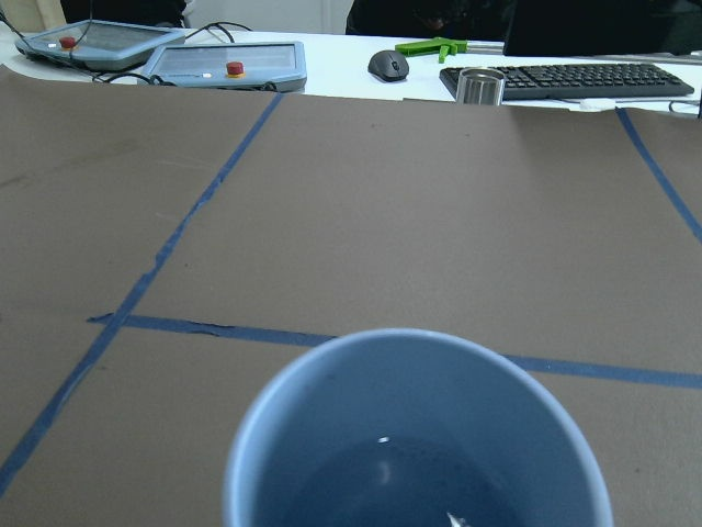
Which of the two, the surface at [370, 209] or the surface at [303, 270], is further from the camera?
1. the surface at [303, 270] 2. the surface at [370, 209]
2. the surface at [370, 209]
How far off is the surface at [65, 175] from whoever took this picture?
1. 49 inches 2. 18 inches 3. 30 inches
2. 18 inches
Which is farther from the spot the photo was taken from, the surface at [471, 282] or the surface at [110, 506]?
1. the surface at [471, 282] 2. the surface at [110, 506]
1. the surface at [471, 282]
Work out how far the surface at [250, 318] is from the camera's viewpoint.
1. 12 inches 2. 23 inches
1. 12 inches
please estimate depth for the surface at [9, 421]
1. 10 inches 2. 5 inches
1. 10 inches
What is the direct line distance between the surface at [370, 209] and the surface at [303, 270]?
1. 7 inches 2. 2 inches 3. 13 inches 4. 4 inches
4. 4 inches
